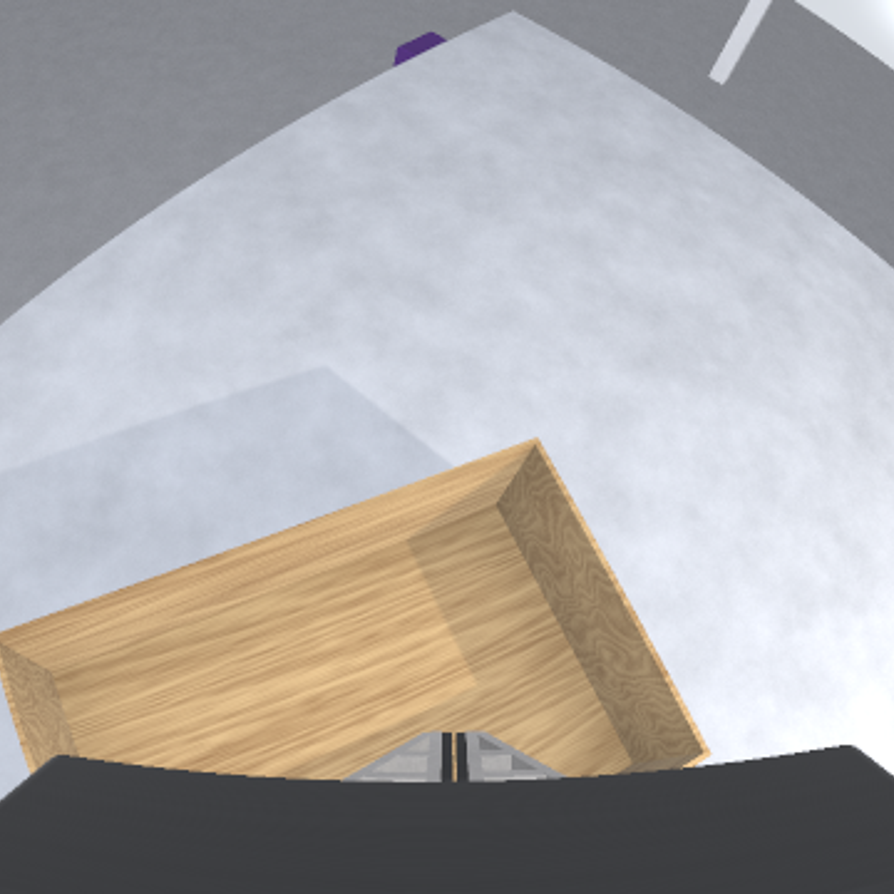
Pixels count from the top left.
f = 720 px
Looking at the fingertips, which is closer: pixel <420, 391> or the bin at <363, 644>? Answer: the bin
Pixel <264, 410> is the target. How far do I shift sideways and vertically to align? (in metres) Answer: left: 0.126 m / up: 0.079 m
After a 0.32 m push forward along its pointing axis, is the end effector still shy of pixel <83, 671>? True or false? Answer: false
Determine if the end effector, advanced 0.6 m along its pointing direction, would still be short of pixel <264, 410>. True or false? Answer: false
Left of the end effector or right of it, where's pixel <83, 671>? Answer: left
